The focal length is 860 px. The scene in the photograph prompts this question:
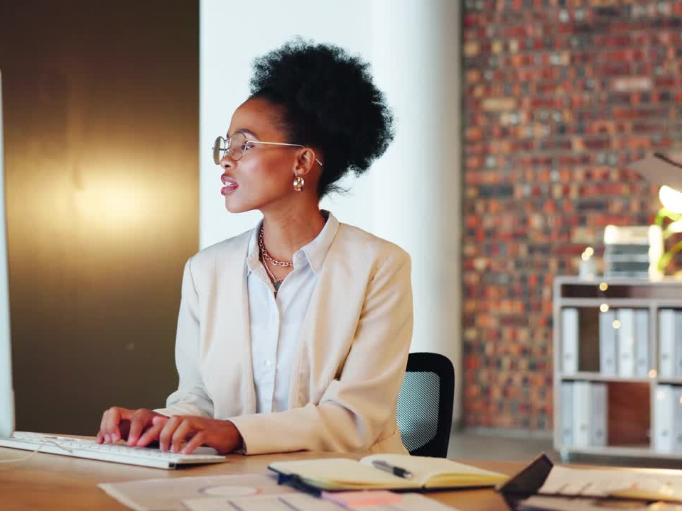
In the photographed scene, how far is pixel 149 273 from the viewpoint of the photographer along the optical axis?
8.94ft

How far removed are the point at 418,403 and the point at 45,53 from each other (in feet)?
4.54

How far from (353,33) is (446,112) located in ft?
2.50

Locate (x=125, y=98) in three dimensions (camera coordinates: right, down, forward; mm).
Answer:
(-657, -480, 2608)

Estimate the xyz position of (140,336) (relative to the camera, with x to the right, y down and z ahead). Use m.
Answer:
(-0.63, 0.25, 2.69)

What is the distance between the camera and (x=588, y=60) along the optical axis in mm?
5274

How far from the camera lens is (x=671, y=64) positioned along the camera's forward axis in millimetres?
5186

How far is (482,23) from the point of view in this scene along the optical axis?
17.8ft

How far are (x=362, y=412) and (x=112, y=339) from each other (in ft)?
4.21

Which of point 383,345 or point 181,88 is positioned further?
point 181,88

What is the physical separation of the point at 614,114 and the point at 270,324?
408 cm

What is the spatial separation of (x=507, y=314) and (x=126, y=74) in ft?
11.0

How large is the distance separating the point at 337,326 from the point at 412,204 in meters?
3.53

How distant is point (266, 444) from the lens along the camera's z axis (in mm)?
1346

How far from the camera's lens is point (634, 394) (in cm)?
476

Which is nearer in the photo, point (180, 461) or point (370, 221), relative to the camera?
point (180, 461)

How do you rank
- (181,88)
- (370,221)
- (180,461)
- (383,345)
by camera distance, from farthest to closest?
(370,221)
(181,88)
(383,345)
(180,461)

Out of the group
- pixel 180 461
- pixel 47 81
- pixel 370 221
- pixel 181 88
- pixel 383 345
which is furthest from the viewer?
pixel 370 221

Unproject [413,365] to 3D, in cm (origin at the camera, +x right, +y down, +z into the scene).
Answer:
(15, 23, 185)

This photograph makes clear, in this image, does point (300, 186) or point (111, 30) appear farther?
point (111, 30)

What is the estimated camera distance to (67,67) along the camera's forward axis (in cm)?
240

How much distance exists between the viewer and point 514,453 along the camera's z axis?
15.7ft

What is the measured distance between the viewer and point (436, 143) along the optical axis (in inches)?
204
